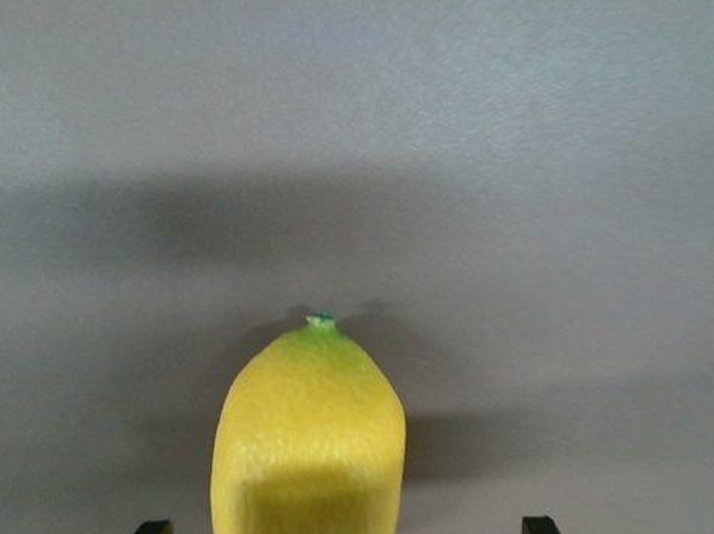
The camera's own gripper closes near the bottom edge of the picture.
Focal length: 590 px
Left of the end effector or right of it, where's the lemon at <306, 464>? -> left
